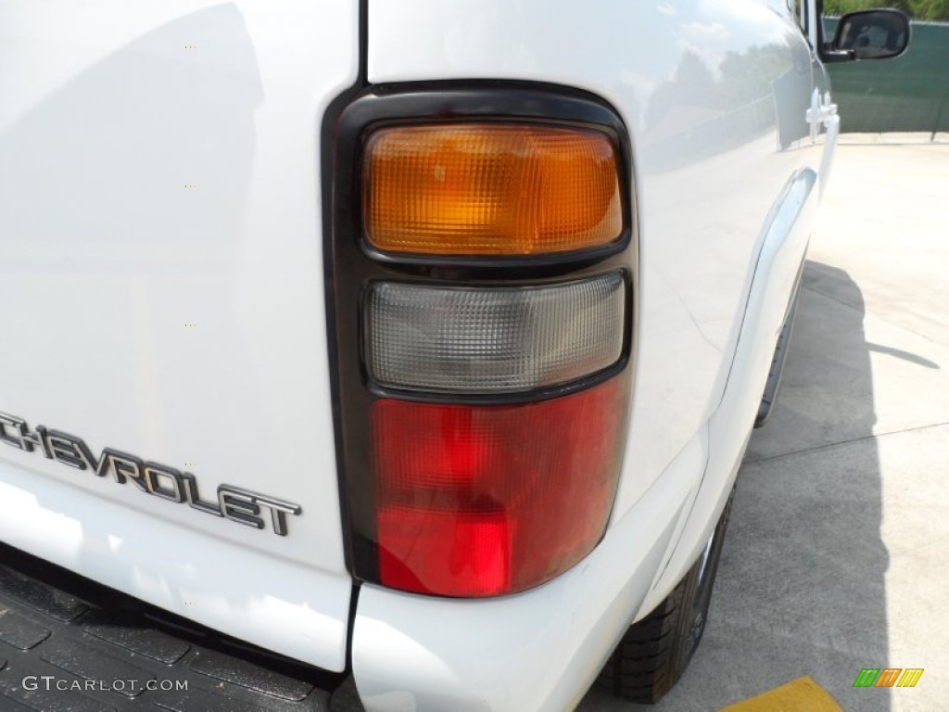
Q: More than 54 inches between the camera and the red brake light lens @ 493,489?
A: No.
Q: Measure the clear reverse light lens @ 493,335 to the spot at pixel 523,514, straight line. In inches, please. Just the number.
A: 7.5
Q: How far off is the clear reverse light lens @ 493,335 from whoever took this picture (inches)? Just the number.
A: 39.5
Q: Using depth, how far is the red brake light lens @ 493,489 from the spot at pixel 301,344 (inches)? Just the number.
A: 8.9
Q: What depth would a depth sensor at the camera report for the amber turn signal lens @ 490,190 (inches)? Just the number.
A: 38.1
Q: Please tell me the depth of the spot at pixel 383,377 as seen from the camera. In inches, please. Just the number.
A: 40.5
